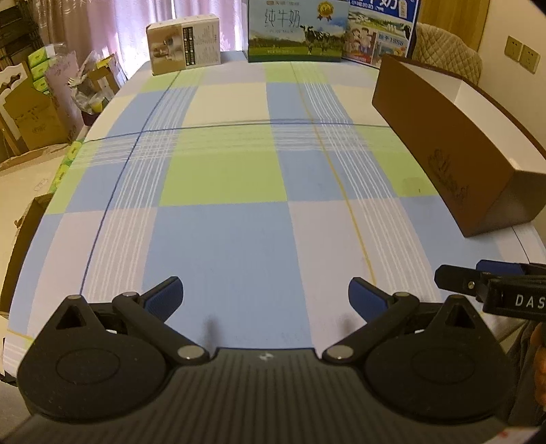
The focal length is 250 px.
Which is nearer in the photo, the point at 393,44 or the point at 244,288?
the point at 244,288

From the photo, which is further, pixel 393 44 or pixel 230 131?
pixel 393 44

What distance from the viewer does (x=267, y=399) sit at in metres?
0.045

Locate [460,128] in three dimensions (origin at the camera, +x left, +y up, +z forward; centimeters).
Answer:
(-24.4, 11.1, 23.5)

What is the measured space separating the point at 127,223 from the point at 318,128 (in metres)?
0.311

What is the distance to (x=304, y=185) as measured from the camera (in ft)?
0.989

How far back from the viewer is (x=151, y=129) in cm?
38.0

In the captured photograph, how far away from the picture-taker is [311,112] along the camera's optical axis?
42.0 centimetres

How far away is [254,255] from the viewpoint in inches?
9.42

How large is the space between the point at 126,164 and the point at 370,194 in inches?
13.26

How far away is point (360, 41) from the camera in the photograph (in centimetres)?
58.2

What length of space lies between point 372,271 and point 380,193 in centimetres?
11.5

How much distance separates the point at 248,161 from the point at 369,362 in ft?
0.985

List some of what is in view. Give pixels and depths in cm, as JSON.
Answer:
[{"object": "desk", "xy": [238, 222], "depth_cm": 26.4}, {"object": "small tan box", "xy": [184, 44], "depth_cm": 49.8}]

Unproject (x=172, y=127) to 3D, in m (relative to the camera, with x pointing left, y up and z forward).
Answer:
(0.153, 0.147, 0.381)

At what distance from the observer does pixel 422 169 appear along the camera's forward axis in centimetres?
33.5

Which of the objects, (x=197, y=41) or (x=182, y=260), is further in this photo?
(x=197, y=41)

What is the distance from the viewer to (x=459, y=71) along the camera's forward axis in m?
0.641
